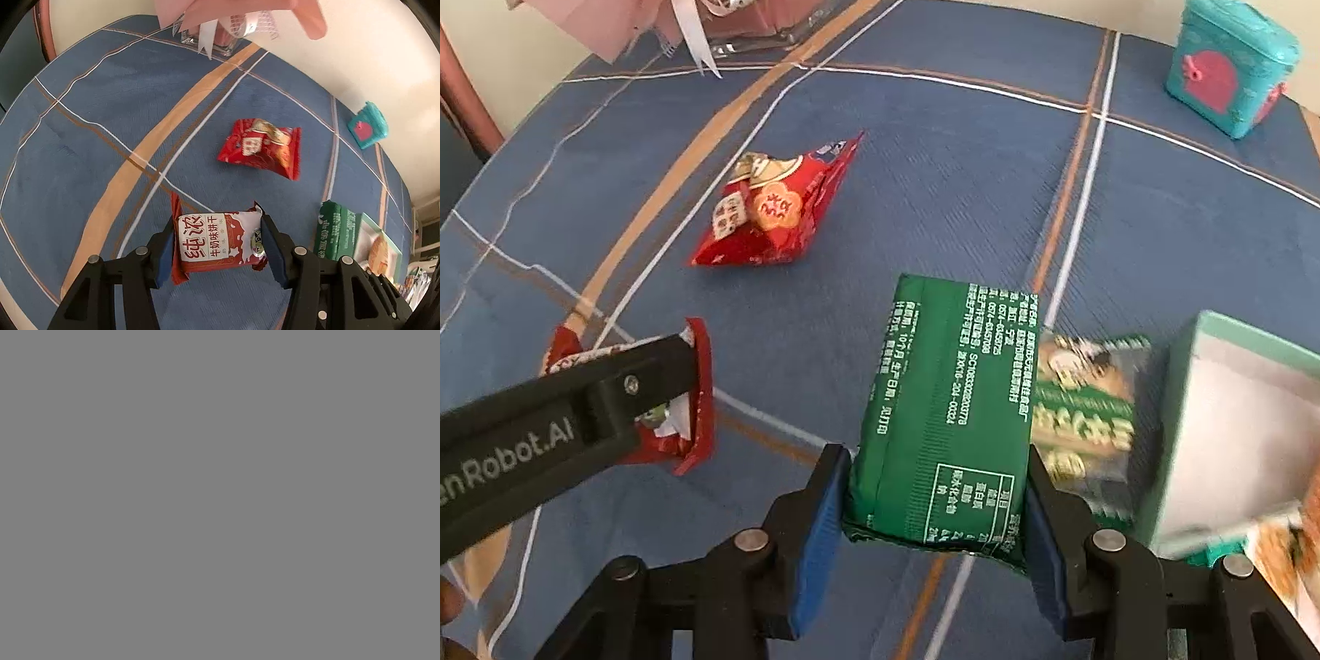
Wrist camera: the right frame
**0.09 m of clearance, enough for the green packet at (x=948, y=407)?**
yes

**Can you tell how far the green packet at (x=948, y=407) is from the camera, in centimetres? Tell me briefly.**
The z-distance from the camera to the green packet at (x=948, y=407) is 10.5 cm.

